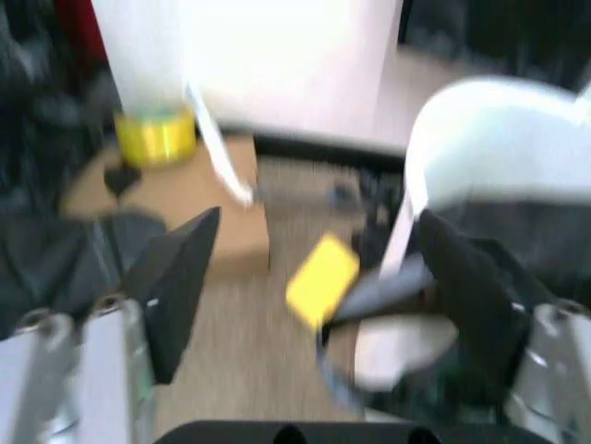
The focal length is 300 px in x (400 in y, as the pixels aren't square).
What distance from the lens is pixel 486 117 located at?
0.929ft

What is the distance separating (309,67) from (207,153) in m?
0.197

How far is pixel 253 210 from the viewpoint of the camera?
1.476ft

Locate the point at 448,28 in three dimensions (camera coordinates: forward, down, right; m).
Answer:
(0.382, -0.191, 0.198)

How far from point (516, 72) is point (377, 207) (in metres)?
0.253

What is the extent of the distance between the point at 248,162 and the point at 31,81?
0.290 metres

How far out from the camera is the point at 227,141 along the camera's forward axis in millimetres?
518

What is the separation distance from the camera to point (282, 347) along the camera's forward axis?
0.415m

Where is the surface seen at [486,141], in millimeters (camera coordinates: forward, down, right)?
(299, -64, 193)

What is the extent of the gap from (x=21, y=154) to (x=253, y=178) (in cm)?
29.6

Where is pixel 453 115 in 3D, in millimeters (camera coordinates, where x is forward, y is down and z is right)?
(271, -76, 145)

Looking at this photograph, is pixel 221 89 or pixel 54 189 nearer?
pixel 54 189

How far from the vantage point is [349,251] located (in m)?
0.506

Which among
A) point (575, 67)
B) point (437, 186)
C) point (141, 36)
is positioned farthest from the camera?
point (141, 36)

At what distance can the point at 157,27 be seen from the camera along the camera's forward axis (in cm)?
45.3

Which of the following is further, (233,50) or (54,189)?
(233,50)

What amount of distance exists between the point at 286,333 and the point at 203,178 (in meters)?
0.220

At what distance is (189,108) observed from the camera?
1.599 ft

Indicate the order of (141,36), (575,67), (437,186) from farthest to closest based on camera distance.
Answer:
1. (141,36)
2. (575,67)
3. (437,186)

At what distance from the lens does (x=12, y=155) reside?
0.345 metres

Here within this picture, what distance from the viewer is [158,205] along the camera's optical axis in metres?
0.432

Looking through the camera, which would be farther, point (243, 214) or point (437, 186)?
point (243, 214)

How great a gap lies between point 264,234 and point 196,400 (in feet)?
0.607
